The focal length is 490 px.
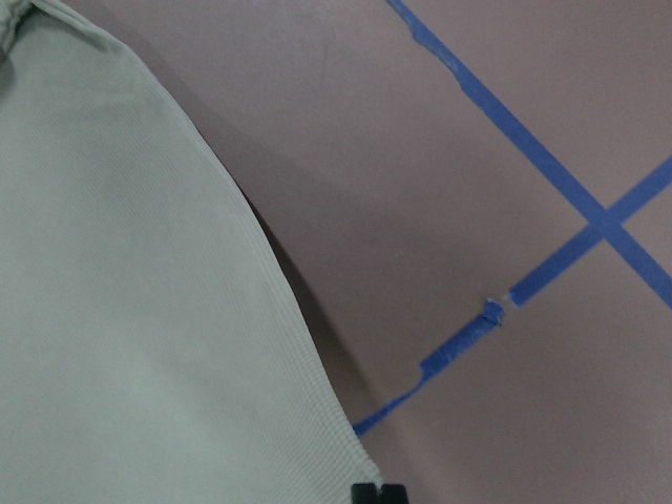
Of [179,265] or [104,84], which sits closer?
[179,265]

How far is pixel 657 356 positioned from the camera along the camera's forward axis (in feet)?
0.761

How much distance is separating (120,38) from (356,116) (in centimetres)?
17.2

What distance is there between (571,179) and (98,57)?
0.276m

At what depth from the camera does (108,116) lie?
0.280 meters

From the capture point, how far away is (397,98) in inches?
10.71

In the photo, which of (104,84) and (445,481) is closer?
(445,481)

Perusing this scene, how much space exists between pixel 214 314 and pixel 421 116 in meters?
0.154

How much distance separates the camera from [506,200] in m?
0.254

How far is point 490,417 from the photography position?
0.814ft

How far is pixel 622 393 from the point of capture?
23.4 cm

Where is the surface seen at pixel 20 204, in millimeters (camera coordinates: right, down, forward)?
(-191, -28, 291)

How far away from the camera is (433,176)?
0.866ft

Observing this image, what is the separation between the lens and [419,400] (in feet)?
0.844

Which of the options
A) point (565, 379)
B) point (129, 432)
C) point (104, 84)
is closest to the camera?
point (565, 379)

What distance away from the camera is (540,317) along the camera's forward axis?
0.246 metres

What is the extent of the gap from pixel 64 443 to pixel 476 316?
0.782 feet

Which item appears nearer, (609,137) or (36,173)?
(609,137)

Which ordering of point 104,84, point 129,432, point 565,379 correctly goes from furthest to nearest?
1. point 104,84
2. point 129,432
3. point 565,379

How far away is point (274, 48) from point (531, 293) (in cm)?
20.4

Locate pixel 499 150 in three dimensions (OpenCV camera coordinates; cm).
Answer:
(8.6, -5.3, 25.7)

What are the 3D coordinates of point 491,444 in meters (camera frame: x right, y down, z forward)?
(0.079, 0.099, 0.247)

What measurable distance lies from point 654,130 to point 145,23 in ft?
1.002
